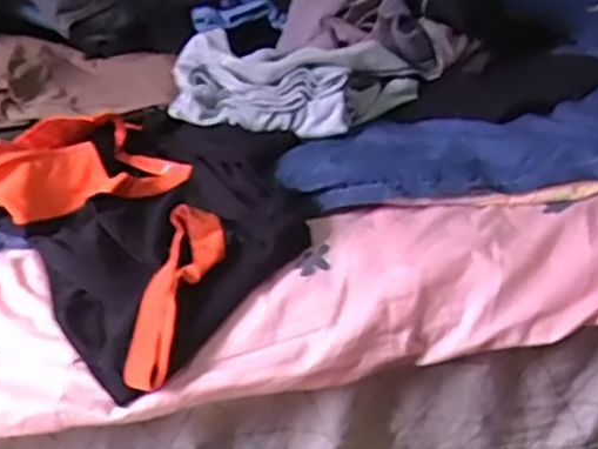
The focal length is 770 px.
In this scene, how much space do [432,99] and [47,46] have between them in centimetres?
49.5

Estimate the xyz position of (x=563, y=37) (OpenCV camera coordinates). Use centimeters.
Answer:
(31.6, -22.4, 91.9)

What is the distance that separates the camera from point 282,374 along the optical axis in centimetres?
58.2

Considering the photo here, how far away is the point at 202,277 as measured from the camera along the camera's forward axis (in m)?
0.601

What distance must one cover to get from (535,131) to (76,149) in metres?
0.436

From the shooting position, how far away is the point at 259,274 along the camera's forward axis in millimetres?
623

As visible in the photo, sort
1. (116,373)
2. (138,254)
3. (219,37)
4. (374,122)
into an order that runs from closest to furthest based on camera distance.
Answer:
1. (116,373)
2. (138,254)
3. (374,122)
4. (219,37)

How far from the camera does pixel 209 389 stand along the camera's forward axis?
1.906ft

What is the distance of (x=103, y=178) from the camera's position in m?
0.695

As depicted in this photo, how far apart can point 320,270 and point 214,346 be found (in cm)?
10.4

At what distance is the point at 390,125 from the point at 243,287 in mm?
281

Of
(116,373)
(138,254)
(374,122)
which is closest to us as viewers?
(116,373)

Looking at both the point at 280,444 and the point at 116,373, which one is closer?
the point at 116,373

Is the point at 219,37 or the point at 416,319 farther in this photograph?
the point at 219,37

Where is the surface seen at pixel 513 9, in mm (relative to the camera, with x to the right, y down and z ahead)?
(262, -262, 938)

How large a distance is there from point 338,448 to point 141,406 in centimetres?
18.1

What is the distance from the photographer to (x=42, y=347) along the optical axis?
0.604 metres

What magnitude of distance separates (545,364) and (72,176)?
0.445m

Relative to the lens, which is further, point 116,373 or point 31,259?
point 31,259

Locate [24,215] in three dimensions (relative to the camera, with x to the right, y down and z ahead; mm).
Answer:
(-236, -8, 654)

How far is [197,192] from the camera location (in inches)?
27.14

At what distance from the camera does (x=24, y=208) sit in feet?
2.144

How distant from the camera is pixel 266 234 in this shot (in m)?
0.620
